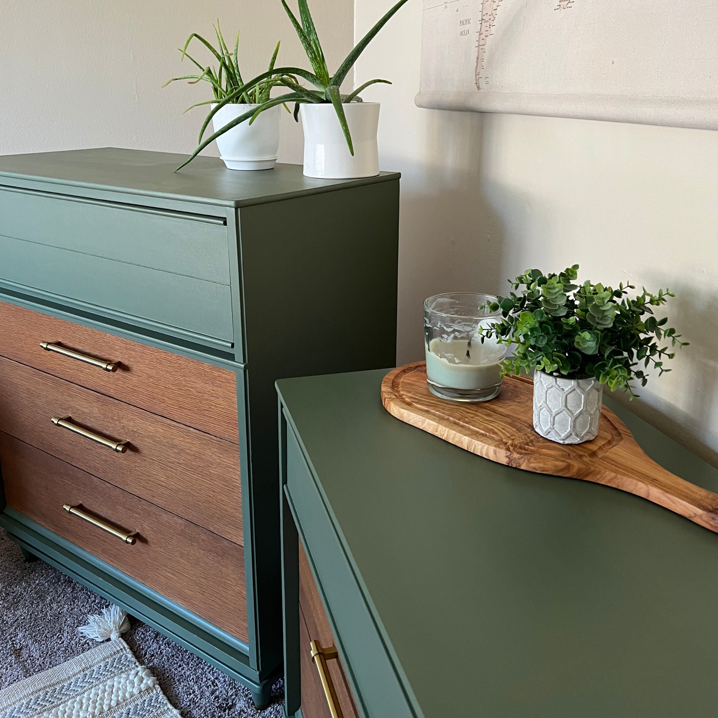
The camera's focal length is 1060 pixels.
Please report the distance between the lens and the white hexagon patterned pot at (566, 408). ~3.8 ft
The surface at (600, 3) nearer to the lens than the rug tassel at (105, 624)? Yep
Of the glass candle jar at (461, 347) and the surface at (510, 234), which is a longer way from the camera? The surface at (510, 234)
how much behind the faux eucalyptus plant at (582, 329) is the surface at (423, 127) ~2.2 ft
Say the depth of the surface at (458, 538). ~3.5 ft
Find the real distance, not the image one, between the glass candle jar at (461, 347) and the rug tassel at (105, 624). ~3.1 ft
